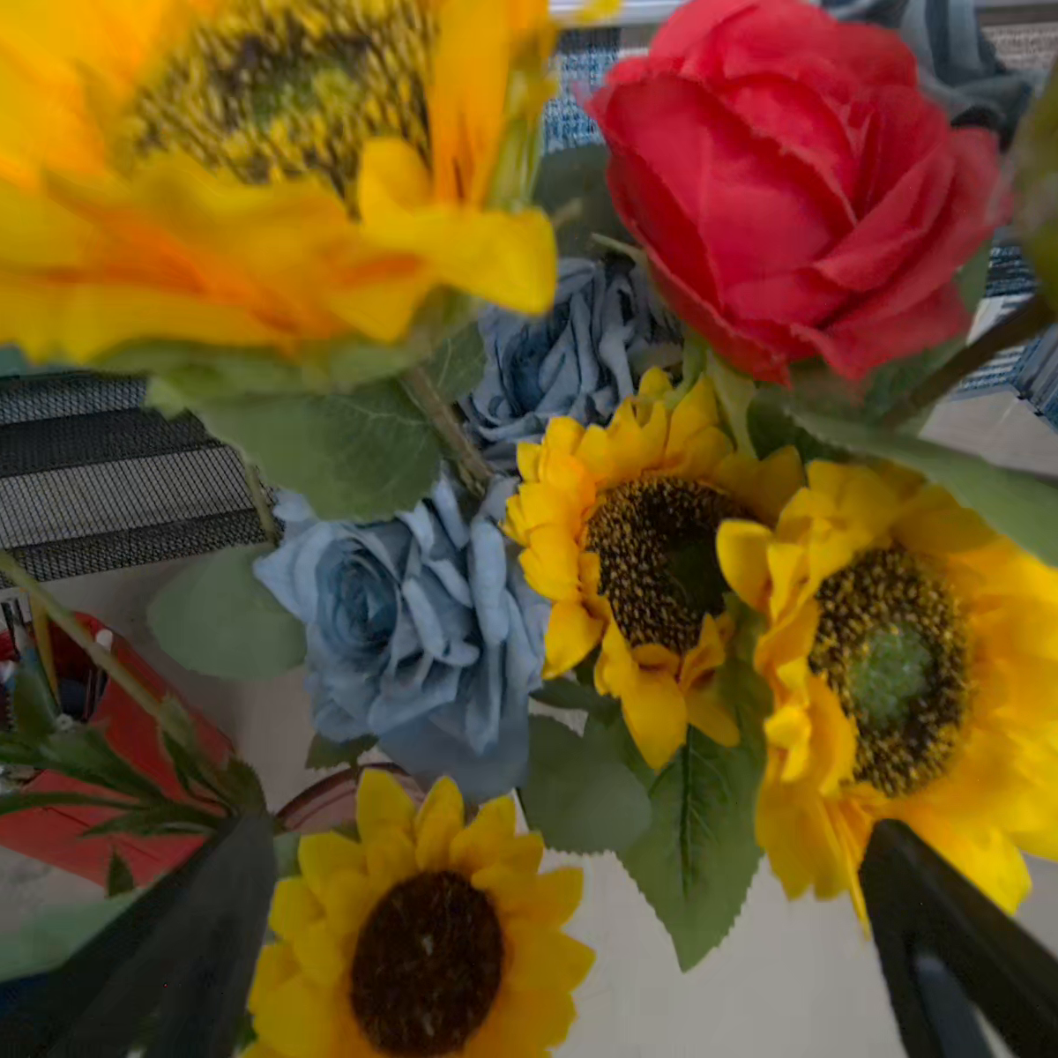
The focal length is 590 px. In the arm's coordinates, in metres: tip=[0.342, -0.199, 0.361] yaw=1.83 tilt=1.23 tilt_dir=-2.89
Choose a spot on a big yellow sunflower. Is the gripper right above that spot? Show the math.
Big yellow sunflower: pixel (626, 497)
Where the gripper would land: (581, 929)
Gap right in the image ≈ 0.012 m
Gap up in the image ≈ 0.084 m
Image right, in the arm's axes = (cos(yaw), sin(yaw)) = (cos(1.83), sin(1.83)) = (-0.256, 0.967)
Image up, in the arm's axes = (-sin(yaw), cos(yaw)) = (-0.967, -0.256)
Move = gap right * image right + gap up * image up = 0.012 * (-0.256, 0.967) + 0.084 * (-0.967, -0.256) = (-0.084, -0.010) m
Target = tip + move = (0.342, -0.199) + (-0.084, -0.010) = (0.258, -0.209) m
Distance to move = sqrt((-0.084)^2 + (-0.010)^2) = 0.085 m
Lined up (within 0.02 m)? 0.085 >= 0.02, so no
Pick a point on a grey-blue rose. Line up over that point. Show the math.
Grey-blue rose: pixel (414, 604)
Where the gripper would land: (581, 929)
Gap right in the image ≈ -0.036 m
Gap up in the image ≈ 0.046 m
Image right, in the arm's axes = (cos(yaw), sin(yaw)) = (cos(1.83), sin(1.83)) = (-0.256, 0.967)
Image up, in the arm's axes = (-sin(yaw), cos(yaw)) = (-0.967, -0.256)
Move = gap right * image right + gap up * image up = -0.036 * (-0.256, 0.967) + 0.046 * (-0.967, -0.256) = (-0.035, -0.047) m
Target = tip + move = (0.342, -0.199) + (-0.035, -0.047) = (0.307, -0.246) m
Distance to move = sqrt((-0.035)^2 + (-0.047)^2) = 0.059 m
Lined up before moving (within 0.02 m)? 0.059 >= 0.02, so no
